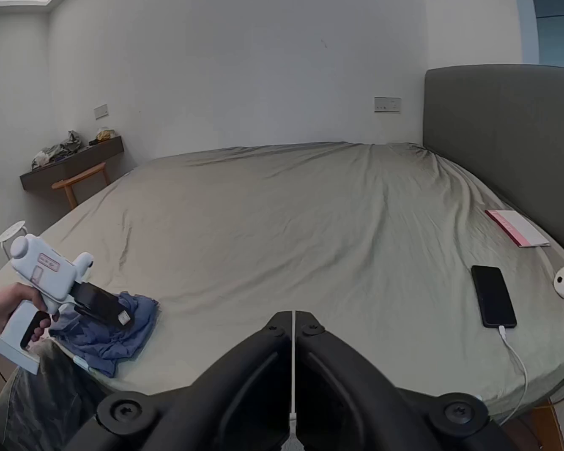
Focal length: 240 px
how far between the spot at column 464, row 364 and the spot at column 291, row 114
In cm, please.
Approximately 149.5 centimetres.
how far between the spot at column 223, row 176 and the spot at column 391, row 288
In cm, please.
Approximately 87.5 centimetres.
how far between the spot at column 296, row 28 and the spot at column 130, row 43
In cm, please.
Approximately 123.9 centimetres.
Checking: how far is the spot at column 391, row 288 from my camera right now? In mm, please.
Its depth is about 422 millimetres.
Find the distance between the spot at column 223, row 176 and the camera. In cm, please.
The spot at column 223, row 176 sits about 106.7 centimetres away.
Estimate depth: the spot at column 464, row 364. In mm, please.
Maybe 259 millimetres.
